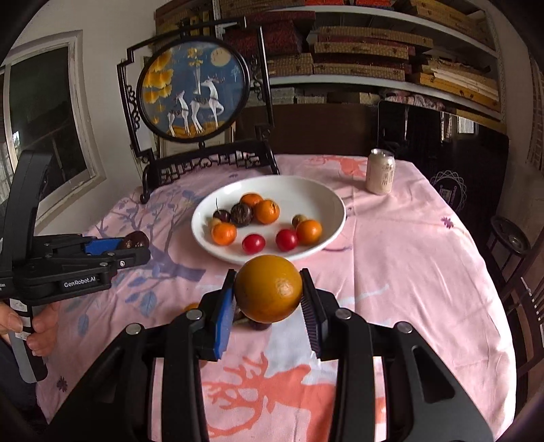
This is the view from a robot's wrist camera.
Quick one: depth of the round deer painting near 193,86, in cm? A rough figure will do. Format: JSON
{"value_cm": 43}
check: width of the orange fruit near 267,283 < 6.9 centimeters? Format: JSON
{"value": true}
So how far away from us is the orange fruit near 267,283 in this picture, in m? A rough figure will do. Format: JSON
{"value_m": 0.10}
